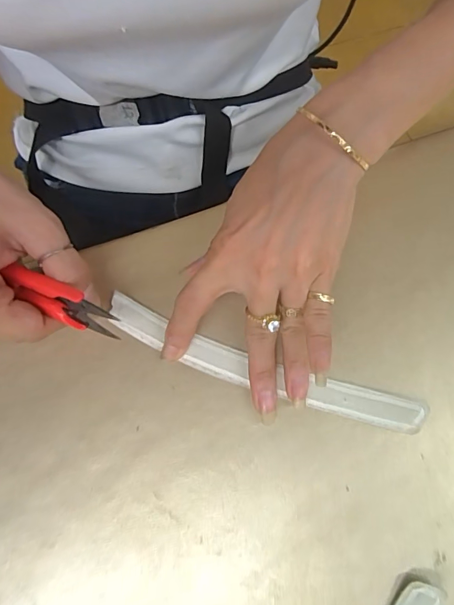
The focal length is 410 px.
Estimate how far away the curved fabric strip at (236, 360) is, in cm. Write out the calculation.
Opposite edges: (111, 315), (421, 427)
Actual size ≈ 19.4 cm
Size in the image = √((421 − 111)² + (427 − 315)²) = 330 px
Depth = focal length × actual size / size in the image = 410 × 19.4 / 330 = 24.1 cm
